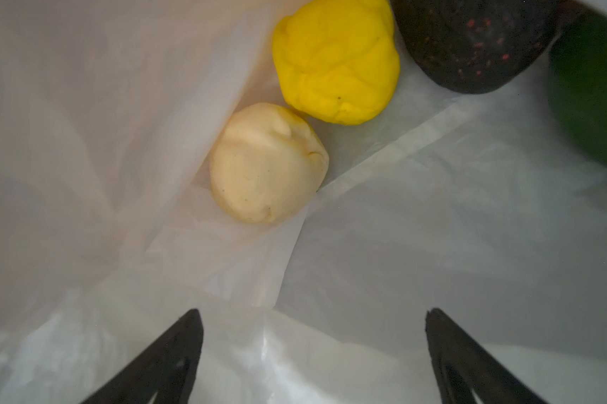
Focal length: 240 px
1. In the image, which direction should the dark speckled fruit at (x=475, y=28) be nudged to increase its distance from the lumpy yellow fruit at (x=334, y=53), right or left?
right
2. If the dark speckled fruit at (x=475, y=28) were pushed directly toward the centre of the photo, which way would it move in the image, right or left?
left
